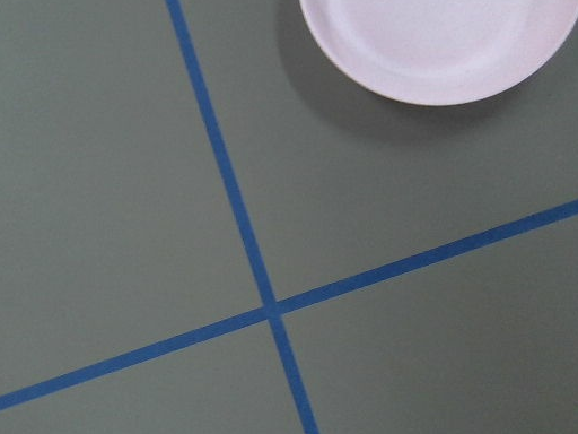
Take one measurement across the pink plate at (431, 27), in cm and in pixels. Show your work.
Real size ~ 17.9 cm
Edges: (309, 27), (572, 27)
Size in the image = 572 - 309 = 263 px
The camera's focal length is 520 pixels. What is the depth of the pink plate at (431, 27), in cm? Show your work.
Distance = focal length * real size / size in the image = 520 * 17.9 / 263 = 35.4 cm
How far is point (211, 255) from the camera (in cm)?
39.5
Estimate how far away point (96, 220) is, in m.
0.405
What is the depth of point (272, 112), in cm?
39.8
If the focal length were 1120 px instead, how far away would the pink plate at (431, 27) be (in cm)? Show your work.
Distance = focal length * real size / size in the image = 1120 * 17.9 / 263 = 76.2 cm
